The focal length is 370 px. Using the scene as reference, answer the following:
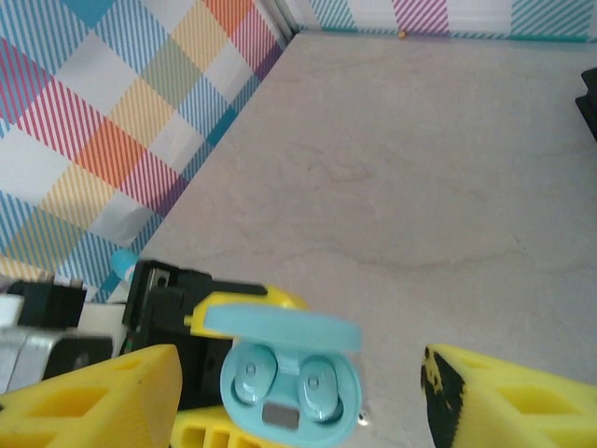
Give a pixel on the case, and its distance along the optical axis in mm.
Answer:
(291, 416), 141 mm

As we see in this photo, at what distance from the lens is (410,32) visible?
0.600 metres

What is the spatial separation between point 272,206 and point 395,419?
12.72 inches

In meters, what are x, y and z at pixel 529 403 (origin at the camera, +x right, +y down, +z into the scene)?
(0.046, 0.035, 0.070)

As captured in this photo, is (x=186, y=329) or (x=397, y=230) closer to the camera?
(x=186, y=329)

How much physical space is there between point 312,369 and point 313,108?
53.2 centimetres

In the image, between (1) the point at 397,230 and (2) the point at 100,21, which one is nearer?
(1) the point at 397,230

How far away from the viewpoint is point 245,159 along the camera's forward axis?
632mm

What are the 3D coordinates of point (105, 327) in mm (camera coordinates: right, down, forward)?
(-88, 48, 170)

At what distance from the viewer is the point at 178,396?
0.308 feet

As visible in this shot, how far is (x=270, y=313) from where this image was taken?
122 mm

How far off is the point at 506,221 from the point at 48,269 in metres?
0.673

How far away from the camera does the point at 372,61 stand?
1.958ft

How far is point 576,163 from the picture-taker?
387 mm

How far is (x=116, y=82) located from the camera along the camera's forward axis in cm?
57.7

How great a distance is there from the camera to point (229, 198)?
607 mm

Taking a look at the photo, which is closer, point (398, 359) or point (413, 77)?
point (398, 359)

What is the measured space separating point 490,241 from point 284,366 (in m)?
0.329
